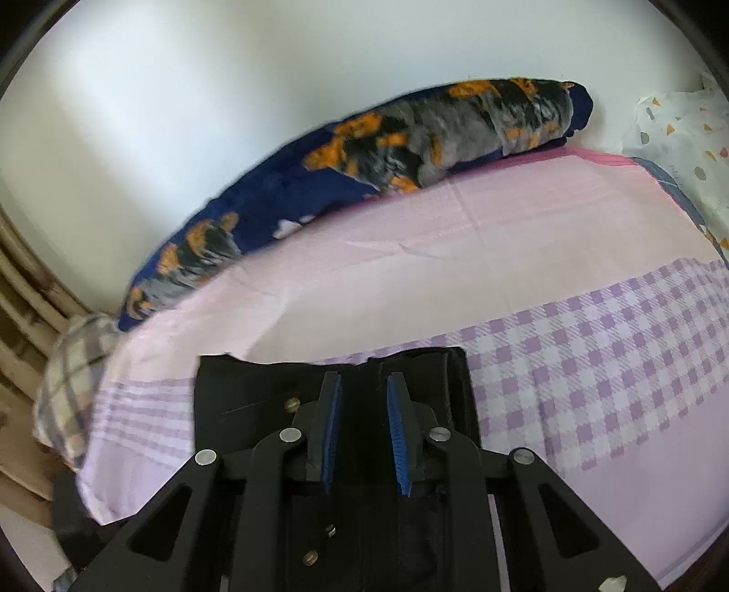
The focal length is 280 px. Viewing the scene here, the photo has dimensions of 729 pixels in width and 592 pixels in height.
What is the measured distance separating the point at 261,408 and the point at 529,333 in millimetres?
217

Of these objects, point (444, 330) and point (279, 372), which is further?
point (444, 330)

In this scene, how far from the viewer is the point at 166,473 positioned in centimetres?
25.2

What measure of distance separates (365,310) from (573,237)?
0.775ft

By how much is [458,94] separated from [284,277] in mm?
345

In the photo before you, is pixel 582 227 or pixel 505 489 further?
pixel 582 227

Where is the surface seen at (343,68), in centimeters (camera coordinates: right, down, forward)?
(-3.1, -38.1, 32.2)

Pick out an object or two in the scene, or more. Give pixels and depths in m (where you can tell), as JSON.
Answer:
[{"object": "plaid cloth", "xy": [73, 377]}, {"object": "pants", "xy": [254, 387], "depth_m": 0.205}]

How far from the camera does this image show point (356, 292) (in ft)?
0.99

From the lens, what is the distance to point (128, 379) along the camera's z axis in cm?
41.5

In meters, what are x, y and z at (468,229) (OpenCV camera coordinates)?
(0.117, -0.089, 0.289)

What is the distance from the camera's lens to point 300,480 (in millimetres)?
67

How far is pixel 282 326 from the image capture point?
12.47 inches

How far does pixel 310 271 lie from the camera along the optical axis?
1.169 ft

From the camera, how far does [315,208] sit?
38.6 centimetres

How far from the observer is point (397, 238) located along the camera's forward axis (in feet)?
1.07

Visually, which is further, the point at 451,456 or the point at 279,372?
the point at 279,372

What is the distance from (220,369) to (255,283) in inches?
7.44
